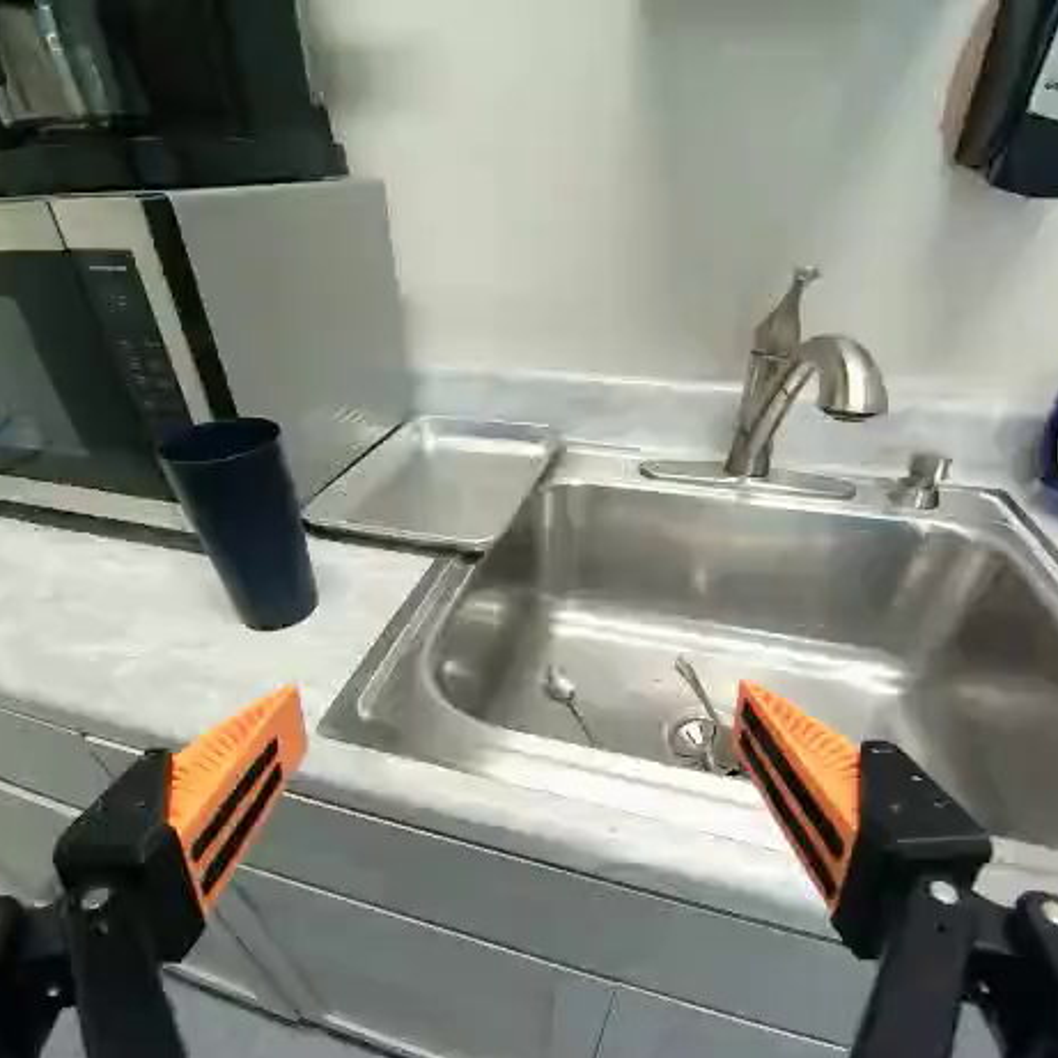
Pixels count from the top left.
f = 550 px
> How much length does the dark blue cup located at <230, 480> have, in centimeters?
18.0 centimeters
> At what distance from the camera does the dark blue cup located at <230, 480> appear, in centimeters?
39.8 centimeters
